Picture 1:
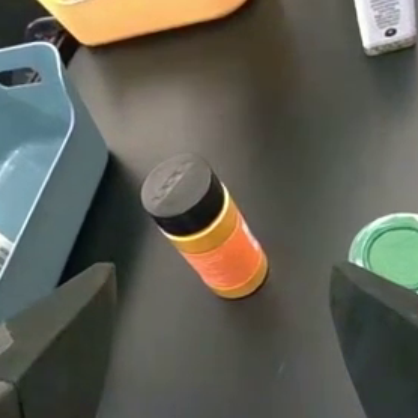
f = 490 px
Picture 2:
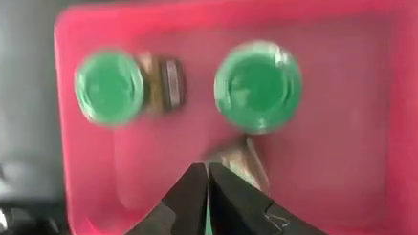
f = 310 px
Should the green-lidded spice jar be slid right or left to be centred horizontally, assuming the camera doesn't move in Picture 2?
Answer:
Right
